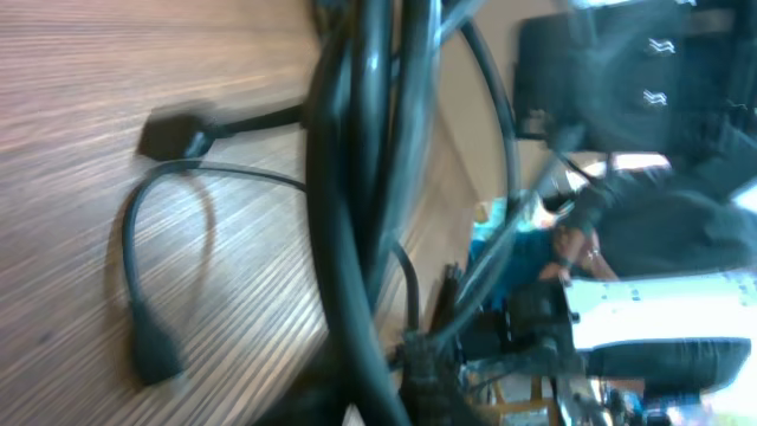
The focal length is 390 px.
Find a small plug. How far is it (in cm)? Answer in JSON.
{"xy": [156, 361], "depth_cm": 19.8}
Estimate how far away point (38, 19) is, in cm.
19.8
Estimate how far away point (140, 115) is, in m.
0.231
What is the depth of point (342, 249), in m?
0.057
